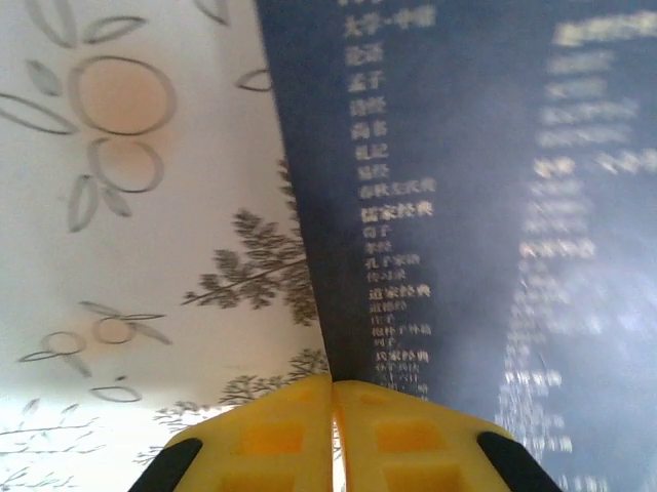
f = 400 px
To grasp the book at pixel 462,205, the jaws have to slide right.
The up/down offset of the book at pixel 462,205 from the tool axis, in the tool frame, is 4.9 cm up.
